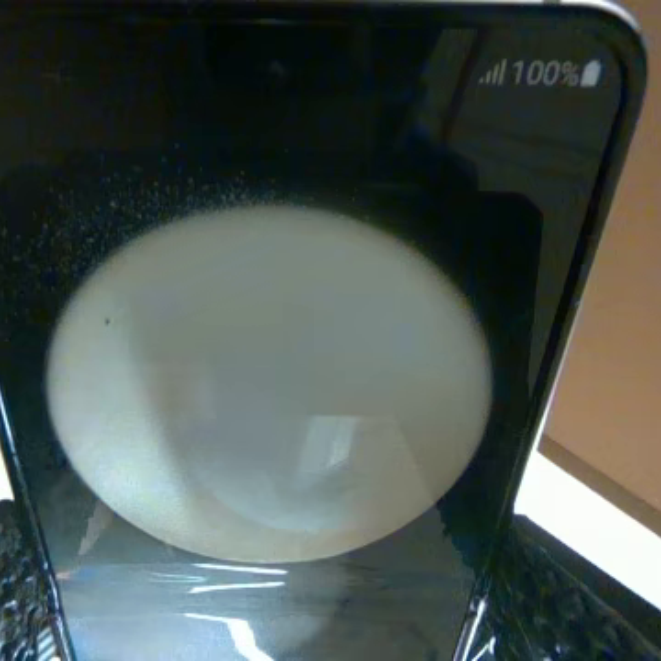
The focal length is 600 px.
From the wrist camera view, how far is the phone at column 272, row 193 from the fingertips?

approximately 2.3 in

